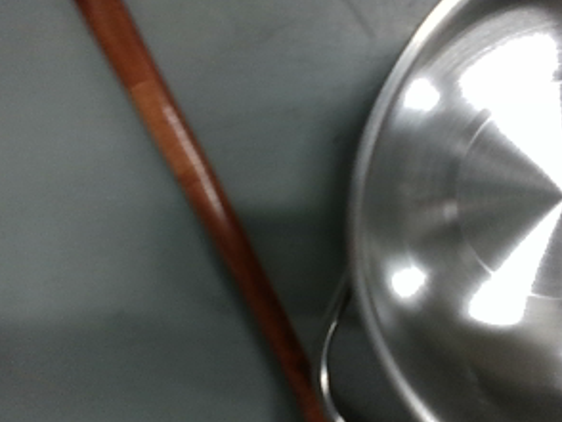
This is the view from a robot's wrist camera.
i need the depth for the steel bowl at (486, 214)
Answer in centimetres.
~16.4 centimetres
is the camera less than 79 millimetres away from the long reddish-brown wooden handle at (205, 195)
no
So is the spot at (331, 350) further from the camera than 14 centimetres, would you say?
yes
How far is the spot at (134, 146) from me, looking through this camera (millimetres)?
~174 millimetres
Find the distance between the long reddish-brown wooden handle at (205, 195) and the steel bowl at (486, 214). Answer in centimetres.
~7.9 centimetres
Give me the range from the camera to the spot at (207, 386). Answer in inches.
~7.1 inches
